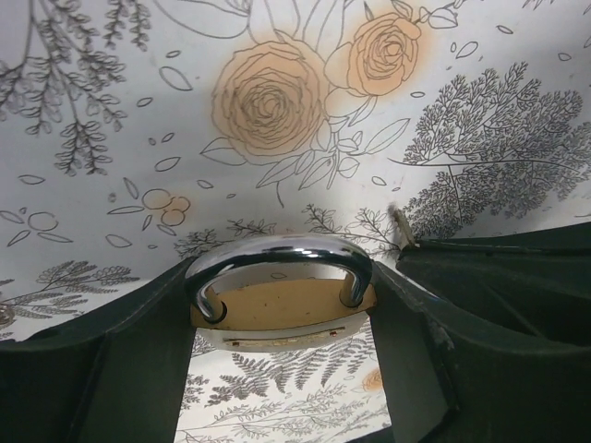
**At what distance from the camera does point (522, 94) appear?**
14.9 cm

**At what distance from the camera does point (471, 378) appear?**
6.6 cm

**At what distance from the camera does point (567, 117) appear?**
16.5 cm

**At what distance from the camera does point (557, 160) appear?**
18.2 cm

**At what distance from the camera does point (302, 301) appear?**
12.1 cm

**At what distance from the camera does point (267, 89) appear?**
11.5 cm

